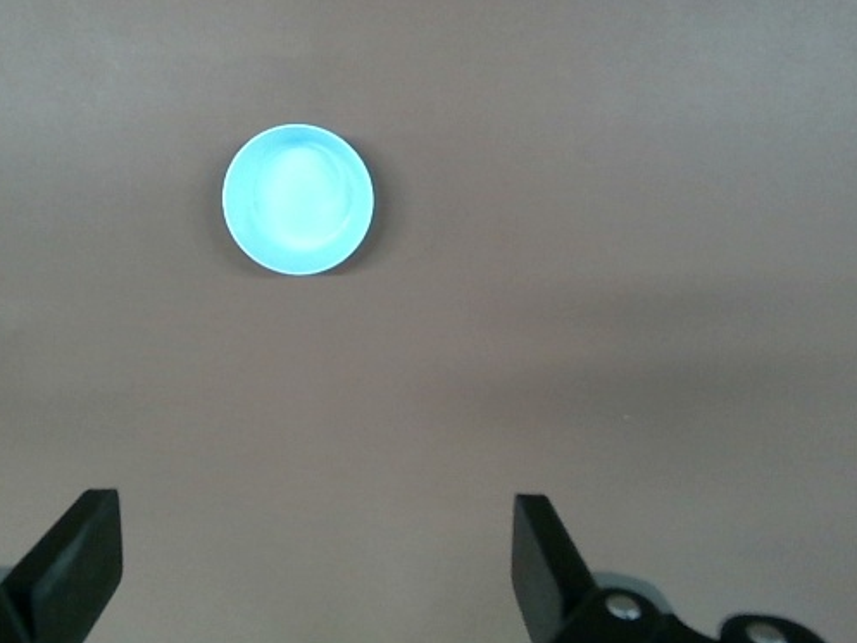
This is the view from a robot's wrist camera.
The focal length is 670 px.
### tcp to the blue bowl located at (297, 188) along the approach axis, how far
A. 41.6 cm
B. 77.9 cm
A.

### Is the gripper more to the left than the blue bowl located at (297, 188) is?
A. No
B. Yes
A.

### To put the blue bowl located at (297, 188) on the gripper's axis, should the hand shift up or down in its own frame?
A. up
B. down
A.

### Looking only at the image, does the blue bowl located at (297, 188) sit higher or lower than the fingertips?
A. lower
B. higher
B.

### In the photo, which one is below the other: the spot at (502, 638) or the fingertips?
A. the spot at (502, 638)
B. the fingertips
A.

